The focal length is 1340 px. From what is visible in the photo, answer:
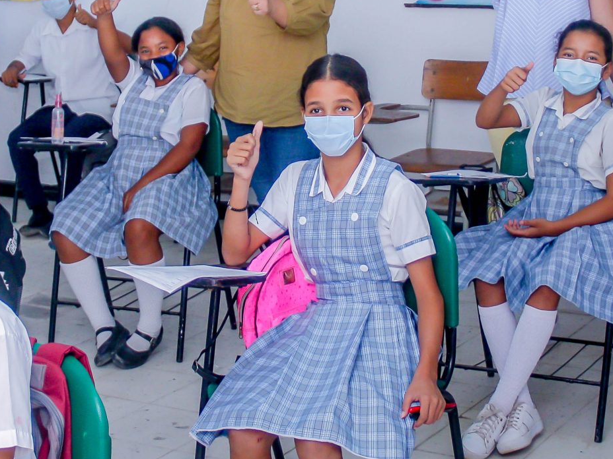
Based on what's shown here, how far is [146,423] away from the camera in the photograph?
4.07 meters

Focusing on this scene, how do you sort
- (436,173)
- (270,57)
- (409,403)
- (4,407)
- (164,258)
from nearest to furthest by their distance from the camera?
(4,407)
(409,403)
(436,173)
(270,57)
(164,258)

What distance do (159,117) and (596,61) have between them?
1.58 metres

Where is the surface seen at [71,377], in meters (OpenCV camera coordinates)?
(-0.36, 0.22, 2.06)

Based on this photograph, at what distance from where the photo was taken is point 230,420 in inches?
108

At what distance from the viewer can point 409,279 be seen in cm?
302

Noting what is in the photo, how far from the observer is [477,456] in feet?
12.4

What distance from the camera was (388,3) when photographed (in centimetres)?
603

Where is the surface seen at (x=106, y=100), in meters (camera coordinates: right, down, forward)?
(-0.92, -0.60, 6.14)

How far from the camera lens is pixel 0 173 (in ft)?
24.2

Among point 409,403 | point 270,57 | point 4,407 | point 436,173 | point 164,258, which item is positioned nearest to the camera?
point 4,407

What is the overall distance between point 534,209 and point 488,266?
237 millimetres

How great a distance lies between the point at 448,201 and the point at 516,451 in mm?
1768

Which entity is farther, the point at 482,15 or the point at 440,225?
the point at 482,15

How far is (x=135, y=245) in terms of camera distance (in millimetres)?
4522

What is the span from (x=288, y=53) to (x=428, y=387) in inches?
80.9

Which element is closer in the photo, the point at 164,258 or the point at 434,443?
the point at 434,443

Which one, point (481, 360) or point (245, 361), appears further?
point (481, 360)

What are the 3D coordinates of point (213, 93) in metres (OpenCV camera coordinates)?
(-0.36, -0.53, 5.17)

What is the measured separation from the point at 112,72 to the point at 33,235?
1.35 m

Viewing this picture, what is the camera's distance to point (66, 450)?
2.06 metres

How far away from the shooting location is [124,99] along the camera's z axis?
15.5 ft

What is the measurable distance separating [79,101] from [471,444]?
118 inches
